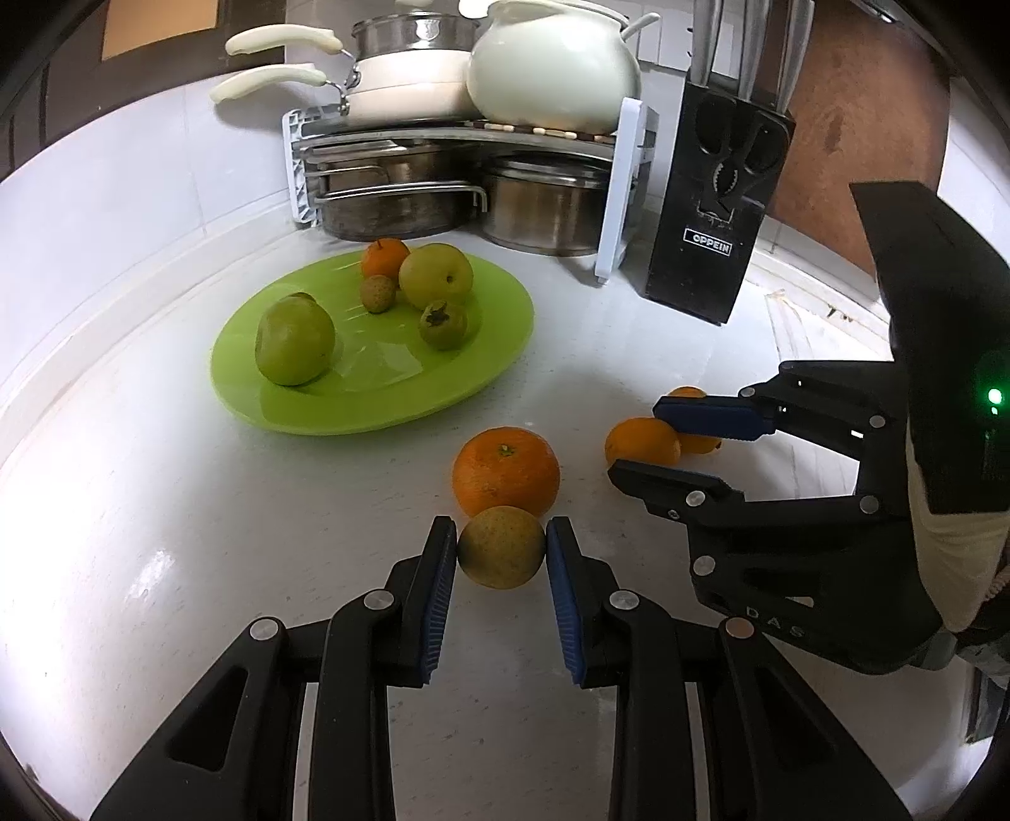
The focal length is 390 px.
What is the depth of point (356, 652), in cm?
6.1
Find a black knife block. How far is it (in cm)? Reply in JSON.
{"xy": [731, 149], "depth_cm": 18.8}
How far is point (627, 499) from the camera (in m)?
0.172
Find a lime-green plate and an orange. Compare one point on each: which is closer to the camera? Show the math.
Lime-green plate: pixel (387, 377), depth ≈ 21.2 cm
Orange: pixel (506, 466), depth ≈ 14.0 cm
Compare the depths: 14.0 < 21.2
Closer to the camera: orange
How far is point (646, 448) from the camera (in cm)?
16.1
